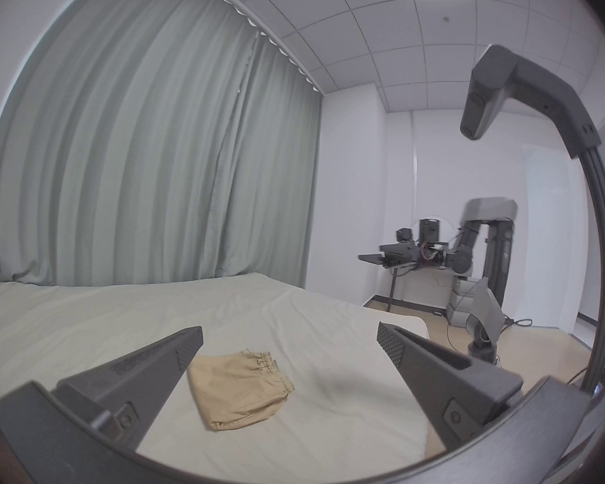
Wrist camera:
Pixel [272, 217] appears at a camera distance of 182 centimetres.
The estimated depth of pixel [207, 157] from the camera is 119 centimetres.
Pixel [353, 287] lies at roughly 214 centimetres from the camera.
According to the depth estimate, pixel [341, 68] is 181 centimetres from the camera.
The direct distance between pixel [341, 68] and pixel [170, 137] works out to 223 centimetres.
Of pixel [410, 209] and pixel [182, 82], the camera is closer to pixel [182, 82].
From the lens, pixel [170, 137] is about 92 centimetres away.
